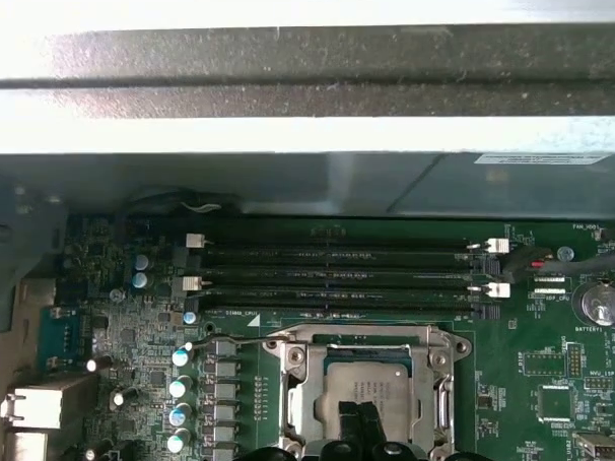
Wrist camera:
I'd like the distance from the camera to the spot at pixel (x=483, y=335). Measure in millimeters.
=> approx. 197 mm
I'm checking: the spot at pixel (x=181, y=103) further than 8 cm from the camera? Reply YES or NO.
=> NO
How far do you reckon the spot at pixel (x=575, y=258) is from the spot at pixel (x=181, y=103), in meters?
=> approx. 0.209 m
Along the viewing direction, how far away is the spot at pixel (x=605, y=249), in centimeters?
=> approx. 19.8 cm
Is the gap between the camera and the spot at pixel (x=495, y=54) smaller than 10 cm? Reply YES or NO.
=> YES
